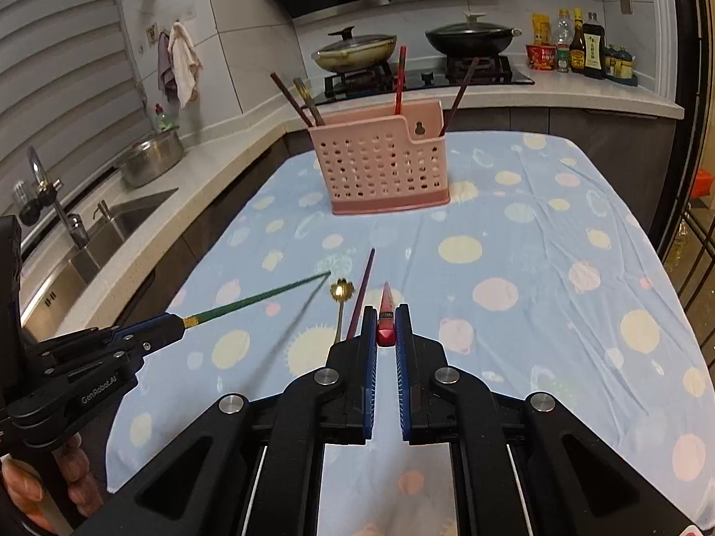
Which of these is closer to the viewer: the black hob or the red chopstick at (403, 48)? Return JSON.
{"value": "red chopstick"}
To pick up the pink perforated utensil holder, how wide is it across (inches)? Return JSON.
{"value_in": 7.1}
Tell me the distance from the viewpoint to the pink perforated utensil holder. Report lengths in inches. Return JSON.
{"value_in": 16.5}
